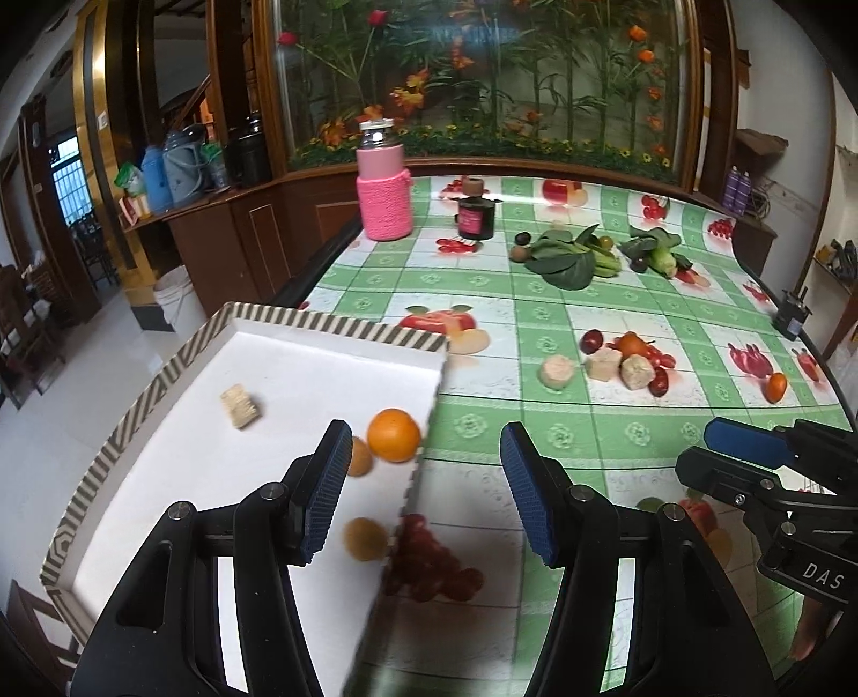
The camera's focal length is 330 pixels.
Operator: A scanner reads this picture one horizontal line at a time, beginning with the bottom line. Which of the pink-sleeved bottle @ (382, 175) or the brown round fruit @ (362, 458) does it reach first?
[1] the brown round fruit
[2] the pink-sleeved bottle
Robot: 1
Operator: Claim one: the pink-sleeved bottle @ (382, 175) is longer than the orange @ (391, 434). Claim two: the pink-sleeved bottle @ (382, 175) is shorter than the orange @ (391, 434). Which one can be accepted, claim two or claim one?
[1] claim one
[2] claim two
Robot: 1
